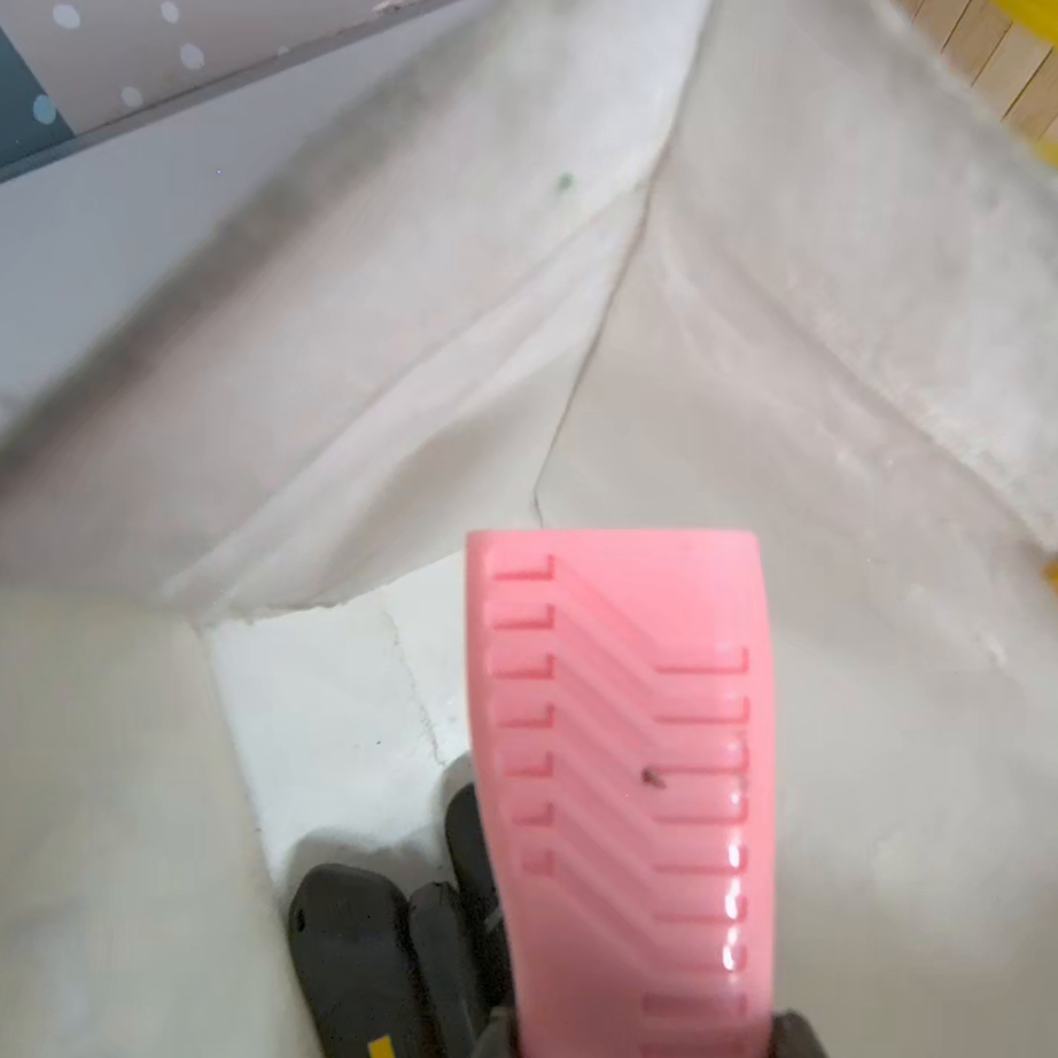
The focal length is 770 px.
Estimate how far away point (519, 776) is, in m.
0.082
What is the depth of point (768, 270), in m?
0.084
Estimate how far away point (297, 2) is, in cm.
32.6
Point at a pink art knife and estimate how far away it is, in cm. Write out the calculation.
Position in the image: (631, 799)
Opposite edges: (505, 926), (773, 922)
Size in the image = √((773 − 505)² + (926 − 922)²) = 268 px
True size ≈ 2.8 cm
Distance from the camera = focal length × true size / size in the image = 770 × 2.8 / 268 = 8.0 cm
